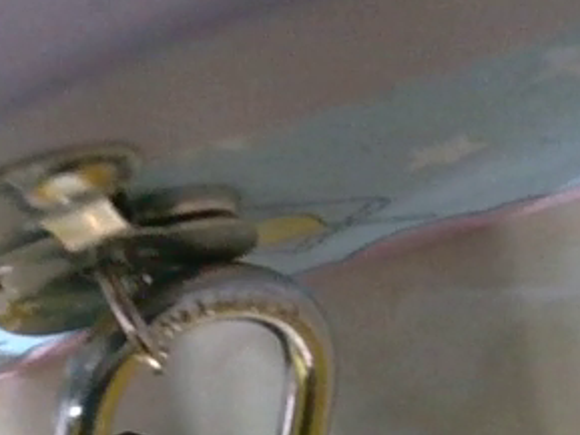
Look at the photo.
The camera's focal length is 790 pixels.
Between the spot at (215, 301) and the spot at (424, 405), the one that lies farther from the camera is the spot at (424, 405).
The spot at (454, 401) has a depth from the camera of 0.10 m.
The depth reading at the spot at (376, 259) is 0.10 m.
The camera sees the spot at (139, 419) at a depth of 0.10 m.
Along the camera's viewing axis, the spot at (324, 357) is 0.08 m out.
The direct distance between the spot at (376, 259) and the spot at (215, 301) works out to 0.04 m.
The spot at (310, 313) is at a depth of 0.07 m.
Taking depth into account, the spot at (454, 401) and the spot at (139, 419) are 0.04 m apart.
